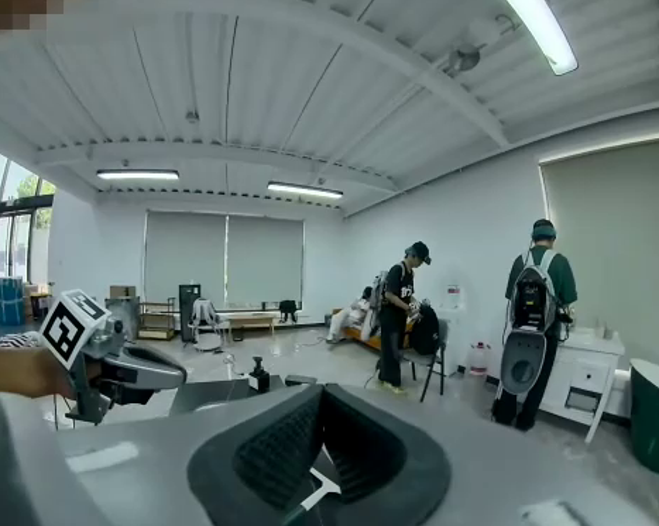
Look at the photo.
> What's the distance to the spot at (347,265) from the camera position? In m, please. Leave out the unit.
5.37
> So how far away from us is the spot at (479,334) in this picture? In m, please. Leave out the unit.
2.32
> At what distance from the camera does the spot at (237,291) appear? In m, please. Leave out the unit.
4.52
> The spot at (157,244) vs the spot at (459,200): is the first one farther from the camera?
Yes
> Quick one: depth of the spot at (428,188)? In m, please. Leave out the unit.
3.25
